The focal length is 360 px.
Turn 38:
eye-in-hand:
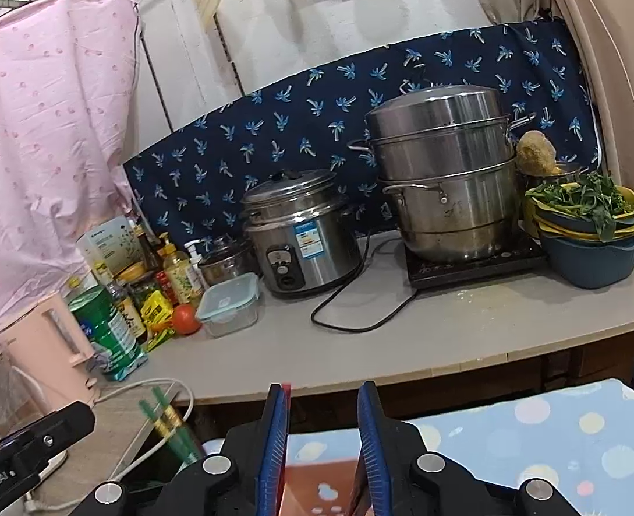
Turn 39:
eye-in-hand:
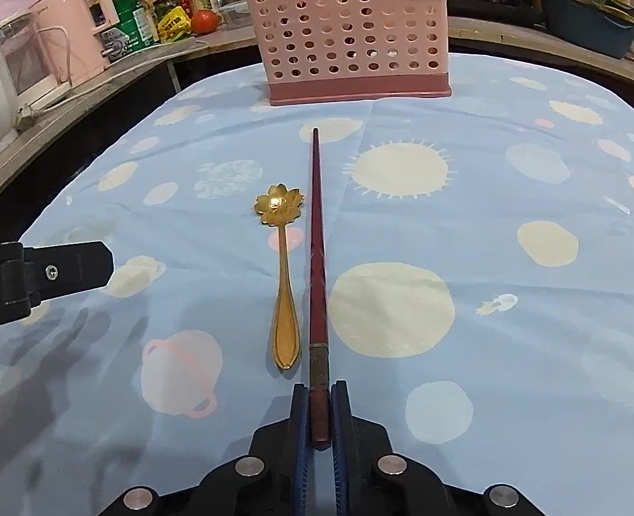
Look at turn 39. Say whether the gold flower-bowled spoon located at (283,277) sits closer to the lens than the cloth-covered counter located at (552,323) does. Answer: No
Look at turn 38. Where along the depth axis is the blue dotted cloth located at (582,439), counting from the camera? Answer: The blue dotted cloth located at (582,439) sits about 29.2 centimetres away.
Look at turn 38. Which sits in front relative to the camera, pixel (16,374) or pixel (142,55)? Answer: That would be pixel (16,374).
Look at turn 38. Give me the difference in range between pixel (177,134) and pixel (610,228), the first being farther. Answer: Estimated 60.5 centimetres.
